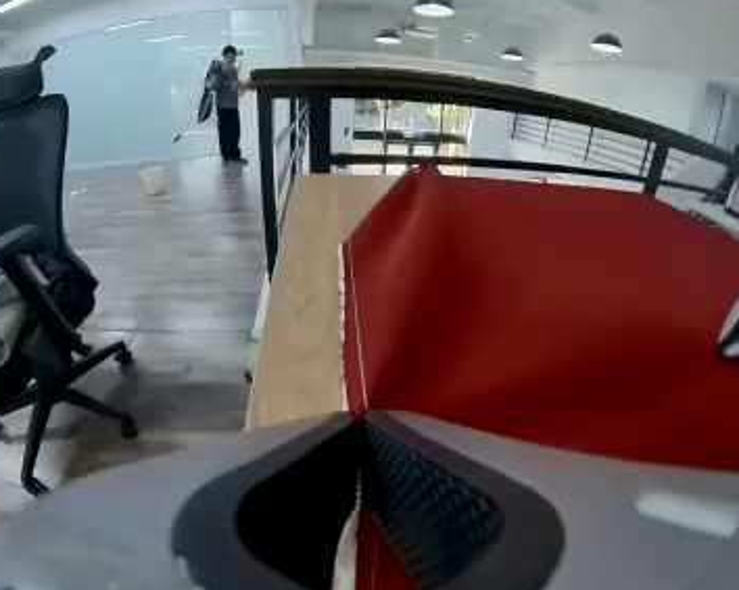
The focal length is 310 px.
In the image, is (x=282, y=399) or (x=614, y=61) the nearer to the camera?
(x=282, y=399)

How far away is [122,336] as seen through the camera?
1.29 m

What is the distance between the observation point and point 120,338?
127.9cm

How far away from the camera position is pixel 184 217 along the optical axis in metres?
2.44

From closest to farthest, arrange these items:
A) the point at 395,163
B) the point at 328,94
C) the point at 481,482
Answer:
the point at 481,482 → the point at 328,94 → the point at 395,163

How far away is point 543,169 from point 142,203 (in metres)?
3.42

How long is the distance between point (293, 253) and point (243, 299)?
138.6 cm

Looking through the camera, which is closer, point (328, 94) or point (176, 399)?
point (328, 94)

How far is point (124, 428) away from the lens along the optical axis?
88.2cm

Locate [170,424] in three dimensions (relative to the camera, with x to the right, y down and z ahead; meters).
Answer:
(-0.706, 0.486, 0.990)

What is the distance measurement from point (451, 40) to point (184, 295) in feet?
22.75

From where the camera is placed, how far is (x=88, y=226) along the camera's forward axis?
7.292 feet

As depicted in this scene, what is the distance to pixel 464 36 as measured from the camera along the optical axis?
5.09 metres

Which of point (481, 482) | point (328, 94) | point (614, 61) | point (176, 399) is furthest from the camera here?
point (614, 61)

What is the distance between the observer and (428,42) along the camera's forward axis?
5.30m

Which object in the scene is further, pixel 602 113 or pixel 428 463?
pixel 602 113

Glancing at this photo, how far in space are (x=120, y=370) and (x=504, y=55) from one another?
806.1cm

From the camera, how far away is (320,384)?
0.23 metres

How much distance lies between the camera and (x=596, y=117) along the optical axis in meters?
0.85

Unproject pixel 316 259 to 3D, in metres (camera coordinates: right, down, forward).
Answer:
(-0.066, -0.044, 0.387)

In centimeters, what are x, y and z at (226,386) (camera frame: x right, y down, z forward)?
(-56.2, 37.8, 117.7)

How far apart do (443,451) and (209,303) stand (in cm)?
173.8

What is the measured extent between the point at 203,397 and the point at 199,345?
0.998 ft
